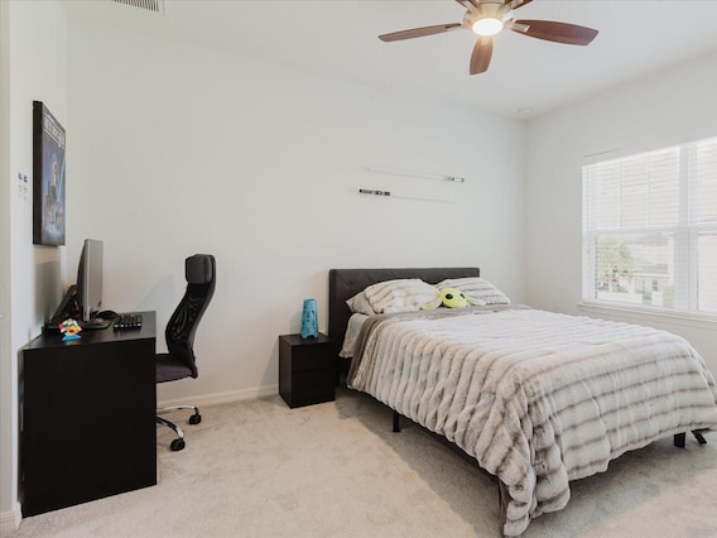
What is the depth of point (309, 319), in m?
3.393
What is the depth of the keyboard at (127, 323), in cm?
237.4
